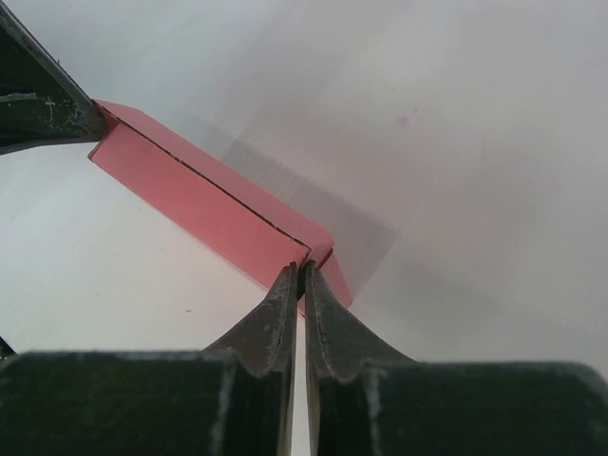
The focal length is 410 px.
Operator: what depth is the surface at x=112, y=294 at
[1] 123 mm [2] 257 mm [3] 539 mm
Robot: 2
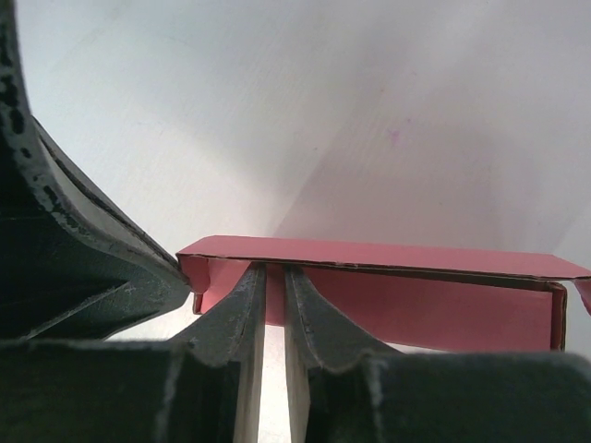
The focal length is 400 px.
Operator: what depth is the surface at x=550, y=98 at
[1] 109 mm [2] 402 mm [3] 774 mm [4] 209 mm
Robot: 4
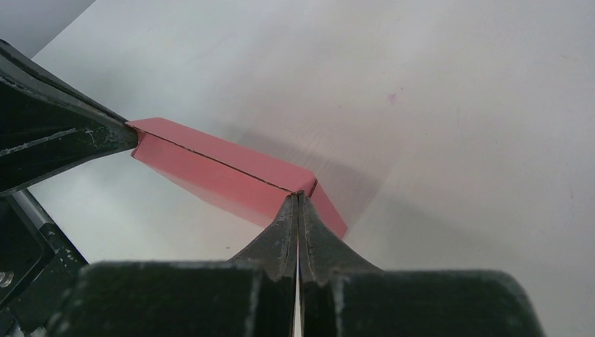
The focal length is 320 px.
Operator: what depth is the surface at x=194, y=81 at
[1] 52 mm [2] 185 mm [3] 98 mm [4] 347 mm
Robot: 4
